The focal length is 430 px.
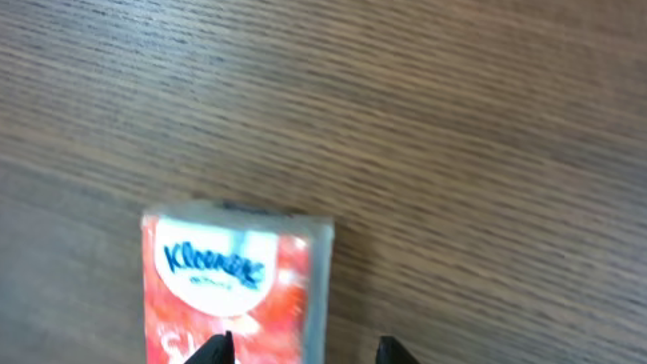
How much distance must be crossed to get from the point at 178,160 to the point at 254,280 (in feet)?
0.176

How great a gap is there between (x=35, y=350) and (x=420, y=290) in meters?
0.157

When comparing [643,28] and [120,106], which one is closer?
[643,28]

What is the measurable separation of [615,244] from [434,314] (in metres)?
0.056

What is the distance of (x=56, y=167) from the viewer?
0.498 feet

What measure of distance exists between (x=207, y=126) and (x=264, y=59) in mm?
28

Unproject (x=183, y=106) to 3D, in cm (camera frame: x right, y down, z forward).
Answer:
(-4.6, -2.5, 14.0)

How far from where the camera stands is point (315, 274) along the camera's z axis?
0.400 feet

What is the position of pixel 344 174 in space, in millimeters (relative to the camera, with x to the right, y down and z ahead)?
(6, -2, 136)

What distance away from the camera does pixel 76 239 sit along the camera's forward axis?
0.512 feet

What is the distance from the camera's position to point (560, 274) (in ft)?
0.428

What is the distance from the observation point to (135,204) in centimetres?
14.9

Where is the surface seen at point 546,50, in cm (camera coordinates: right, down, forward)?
(6.0, -3.6, 12.1)

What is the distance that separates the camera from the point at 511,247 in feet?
0.432

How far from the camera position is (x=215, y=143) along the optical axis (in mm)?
141

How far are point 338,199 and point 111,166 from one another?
0.264ft

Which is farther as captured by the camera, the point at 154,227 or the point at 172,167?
the point at 172,167

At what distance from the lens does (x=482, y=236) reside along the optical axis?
13.2cm

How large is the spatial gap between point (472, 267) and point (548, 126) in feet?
0.153

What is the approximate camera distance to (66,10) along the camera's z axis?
0.463ft
